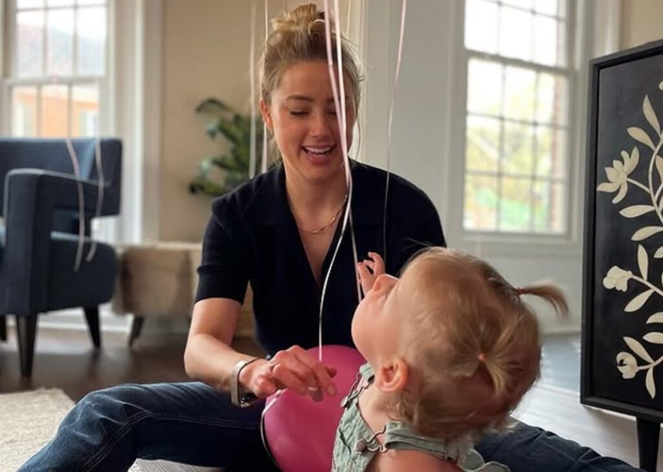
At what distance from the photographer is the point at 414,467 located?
0.71m

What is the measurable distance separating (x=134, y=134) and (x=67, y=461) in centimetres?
227

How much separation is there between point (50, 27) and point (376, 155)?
227 centimetres

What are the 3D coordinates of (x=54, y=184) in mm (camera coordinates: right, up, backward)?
(-805, 150, -2117)

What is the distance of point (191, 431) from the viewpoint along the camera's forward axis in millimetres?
1031

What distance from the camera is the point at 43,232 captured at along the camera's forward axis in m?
2.08

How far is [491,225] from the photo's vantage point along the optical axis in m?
3.13

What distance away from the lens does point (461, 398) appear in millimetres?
705

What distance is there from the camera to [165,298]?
252 centimetres

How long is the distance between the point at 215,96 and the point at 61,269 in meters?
1.02

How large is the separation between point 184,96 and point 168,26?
28 cm

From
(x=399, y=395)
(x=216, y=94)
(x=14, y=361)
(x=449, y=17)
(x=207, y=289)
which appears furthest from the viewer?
(x=216, y=94)

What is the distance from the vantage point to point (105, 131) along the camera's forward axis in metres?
3.02

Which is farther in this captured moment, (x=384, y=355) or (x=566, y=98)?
(x=566, y=98)

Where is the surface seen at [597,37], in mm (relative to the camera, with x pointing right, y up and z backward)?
(813, 608, -2232)

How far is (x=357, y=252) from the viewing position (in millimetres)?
1068

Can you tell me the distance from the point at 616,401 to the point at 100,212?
1.79 metres

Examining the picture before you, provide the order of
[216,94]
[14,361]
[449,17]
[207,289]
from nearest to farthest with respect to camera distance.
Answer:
1. [207,289]
2. [449,17]
3. [14,361]
4. [216,94]

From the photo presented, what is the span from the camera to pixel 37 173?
2.06 metres

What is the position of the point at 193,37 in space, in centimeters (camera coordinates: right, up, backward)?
(-53, 77, -282)

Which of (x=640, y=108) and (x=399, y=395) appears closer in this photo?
(x=399, y=395)

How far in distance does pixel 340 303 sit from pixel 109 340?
183cm

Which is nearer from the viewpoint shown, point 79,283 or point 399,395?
point 399,395
